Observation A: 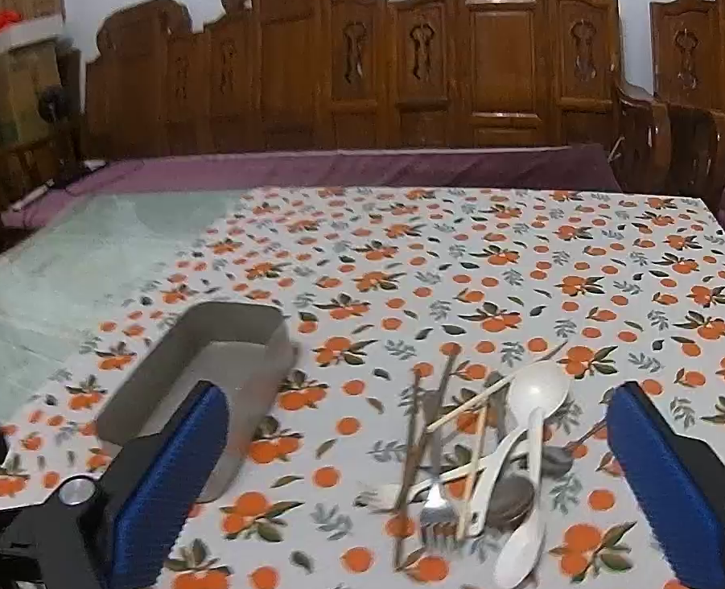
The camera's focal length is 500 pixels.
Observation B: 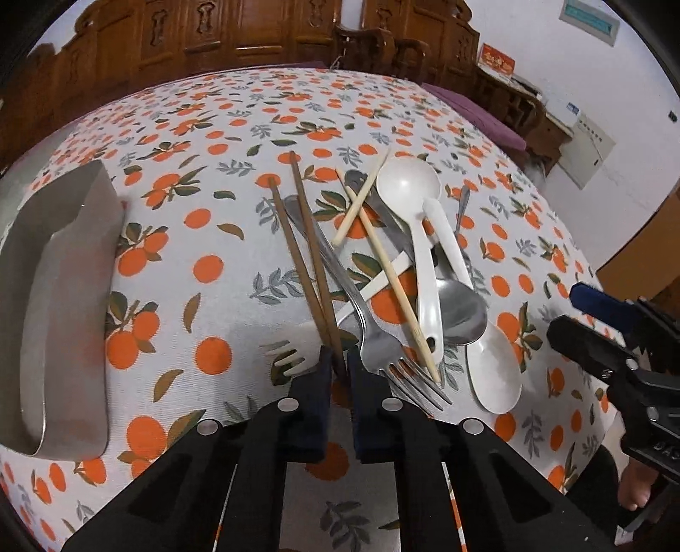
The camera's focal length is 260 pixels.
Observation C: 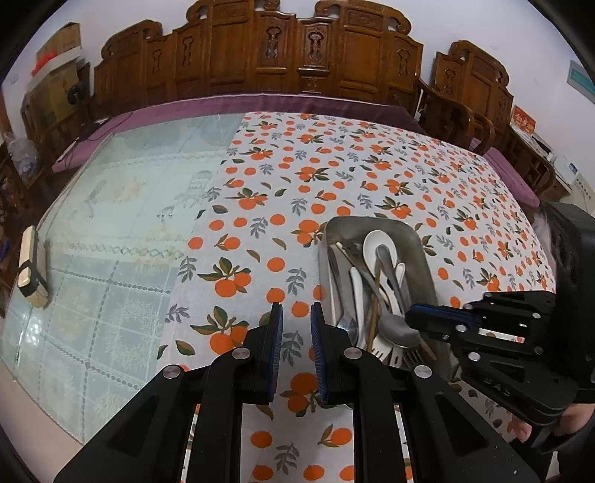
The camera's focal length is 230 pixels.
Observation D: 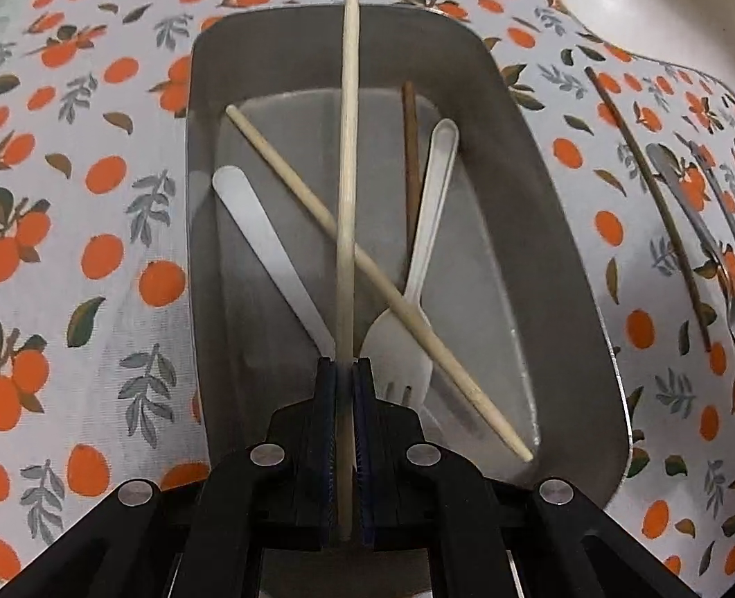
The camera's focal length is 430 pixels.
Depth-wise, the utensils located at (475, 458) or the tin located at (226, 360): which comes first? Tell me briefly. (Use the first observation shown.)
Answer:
The utensils, it seems.
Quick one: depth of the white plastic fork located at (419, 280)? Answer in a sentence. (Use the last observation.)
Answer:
That's 16.9cm.
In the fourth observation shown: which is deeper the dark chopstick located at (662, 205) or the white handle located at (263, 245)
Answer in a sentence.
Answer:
The dark chopstick is the farther one.
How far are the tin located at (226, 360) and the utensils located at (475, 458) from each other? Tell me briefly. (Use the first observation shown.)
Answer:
Roughly 28.2cm.
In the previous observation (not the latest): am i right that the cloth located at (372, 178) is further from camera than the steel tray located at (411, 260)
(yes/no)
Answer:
Yes.
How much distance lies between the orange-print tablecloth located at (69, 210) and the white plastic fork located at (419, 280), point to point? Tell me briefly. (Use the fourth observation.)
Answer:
Somewhere around 16.1cm.
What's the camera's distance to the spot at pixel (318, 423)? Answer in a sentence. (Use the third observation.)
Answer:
I'd say 18.2cm.
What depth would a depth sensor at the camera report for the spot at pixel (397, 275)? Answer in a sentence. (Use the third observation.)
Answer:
The camera is 28.0cm from the spot at pixel (397, 275).
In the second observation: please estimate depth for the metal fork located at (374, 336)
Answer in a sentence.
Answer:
That's 14.5cm.
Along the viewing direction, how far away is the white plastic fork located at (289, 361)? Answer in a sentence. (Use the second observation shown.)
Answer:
Its depth is about 13.2cm.
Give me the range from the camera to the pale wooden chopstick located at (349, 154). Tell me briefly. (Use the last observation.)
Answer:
About 13.9cm.
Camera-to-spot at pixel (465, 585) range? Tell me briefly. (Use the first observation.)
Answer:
Somewhere near 28.3cm.
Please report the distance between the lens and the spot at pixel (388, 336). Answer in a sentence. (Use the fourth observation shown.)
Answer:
It's 14.6cm away.
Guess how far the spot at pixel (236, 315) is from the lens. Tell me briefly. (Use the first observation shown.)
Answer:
52.1cm or so.
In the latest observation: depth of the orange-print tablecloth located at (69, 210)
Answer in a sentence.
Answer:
Its depth is about 15.8cm.
